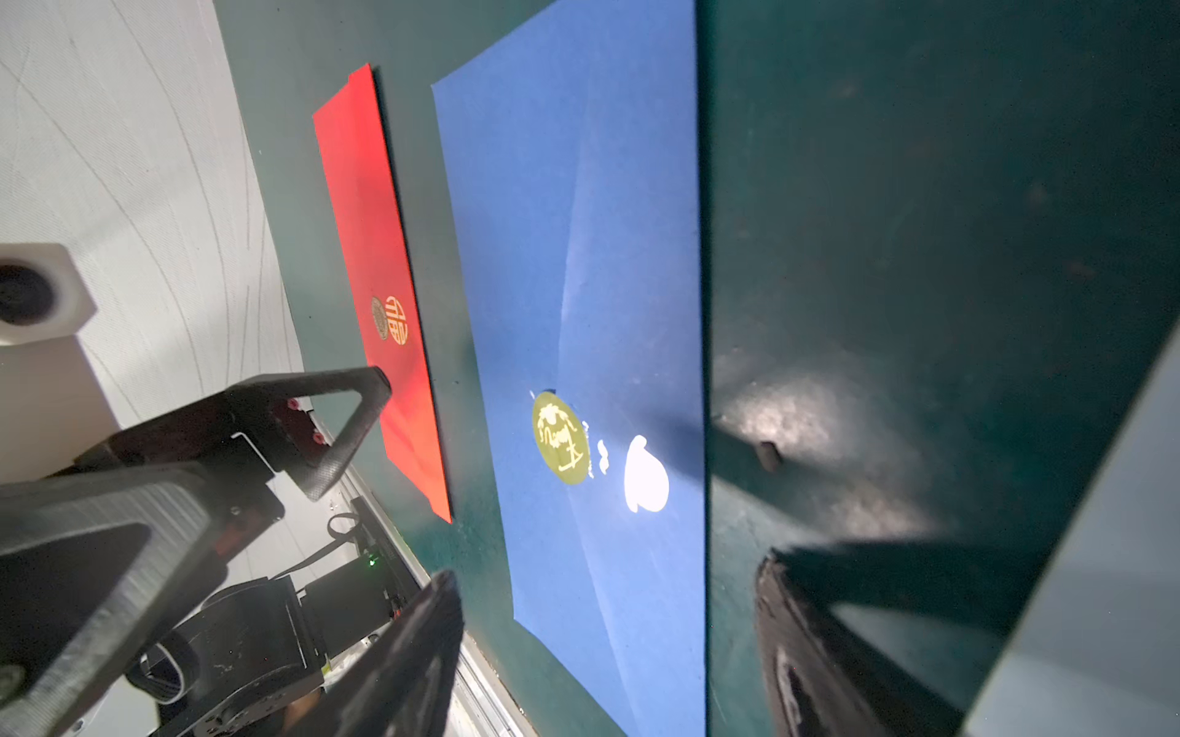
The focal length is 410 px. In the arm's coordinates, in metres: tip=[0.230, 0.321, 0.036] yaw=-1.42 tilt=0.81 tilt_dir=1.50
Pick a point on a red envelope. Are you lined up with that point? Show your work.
Red envelope: pixel (354, 155)
Spot straight below the gripper: (671, 538)
Offset right in the image ≈ -0.209 m
Offset up in the image ≈ 0.108 m
Image right, in the arm's axes = (cos(yaw), sin(yaw)) = (cos(-1.42), sin(-1.42)) = (0.150, -0.989)
Image up, in the arm's axes = (-sin(yaw), cos(yaw)) = (0.989, 0.150)
Move = offset right × image right + offset up × image up = -0.209 × (0.150, -0.989) + 0.108 × (0.989, 0.150) = (0.075, 0.223) m
Target = tip + move = (0.230, 0.321) + (0.075, 0.223) = (0.305, 0.544) m
Distance to move = √(0.075² + 0.223²) = 0.235 m
Lined up (within 0.02 m)? 0.235 ≥ 0.02, so no
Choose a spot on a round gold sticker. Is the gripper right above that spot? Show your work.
Round gold sticker: pixel (559, 433)
Spot straight below the gripper: (671, 538)
Offset right in the image ≈ -0.047 m
Offset up in the image ≈ 0.012 m
Image right, in the arm's axes = (cos(yaw), sin(yaw)) = (cos(-1.42), sin(-1.42)) = (0.150, -0.989)
Image up, in the arm's axes = (-sin(yaw), cos(yaw)) = (0.989, 0.150)
Move = offset right × image right + offset up × image up = -0.047 × (0.150, -0.989) + 0.012 × (0.989, 0.150) = (0.005, 0.048) m
Target = tip + move = (0.230, 0.321) + (0.005, 0.048) = (0.235, 0.369) m
Distance to move = √(0.005² + 0.048²) = 0.048 m
Lined up (within 0.02 m)? 0.048 ≥ 0.02, so no
